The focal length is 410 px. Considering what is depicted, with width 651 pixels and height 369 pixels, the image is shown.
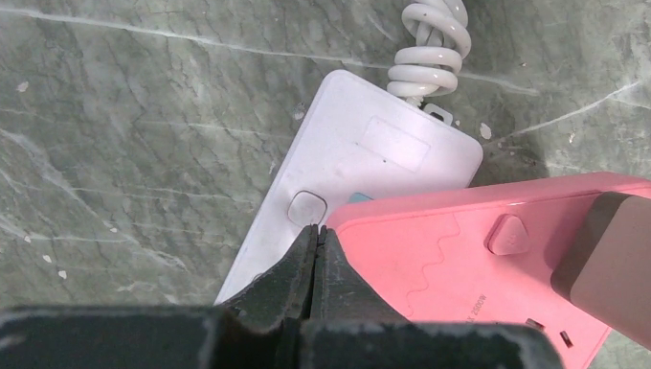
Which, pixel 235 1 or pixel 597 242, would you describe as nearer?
pixel 597 242

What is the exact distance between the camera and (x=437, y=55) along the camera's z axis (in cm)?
17.4

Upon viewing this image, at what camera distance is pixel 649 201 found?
0.12m

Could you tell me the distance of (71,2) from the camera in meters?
0.19

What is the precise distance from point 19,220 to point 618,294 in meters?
0.26

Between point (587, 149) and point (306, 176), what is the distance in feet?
0.49

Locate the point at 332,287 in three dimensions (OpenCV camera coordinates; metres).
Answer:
(0.002, 0.022, 0.089)

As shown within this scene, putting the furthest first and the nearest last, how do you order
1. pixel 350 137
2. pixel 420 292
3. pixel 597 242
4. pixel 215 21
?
pixel 215 21 > pixel 350 137 > pixel 420 292 > pixel 597 242

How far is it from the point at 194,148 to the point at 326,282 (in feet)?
0.45

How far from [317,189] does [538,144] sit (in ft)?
0.40

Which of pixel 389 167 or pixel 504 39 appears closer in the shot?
pixel 389 167

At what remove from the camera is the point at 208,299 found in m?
0.22

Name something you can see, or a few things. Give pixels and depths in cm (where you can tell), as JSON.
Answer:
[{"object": "white power strip", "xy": [353, 160], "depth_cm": 17.8}, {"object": "pink strip", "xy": [450, 250], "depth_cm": 15.3}, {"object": "coiled white cord", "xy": [430, 38]}]

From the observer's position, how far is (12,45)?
7.72 inches

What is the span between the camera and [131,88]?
0.658 feet

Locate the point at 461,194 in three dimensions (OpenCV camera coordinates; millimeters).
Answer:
(54, 4, 161)

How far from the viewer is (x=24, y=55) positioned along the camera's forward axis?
0.20 metres

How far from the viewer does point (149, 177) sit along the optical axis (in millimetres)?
207
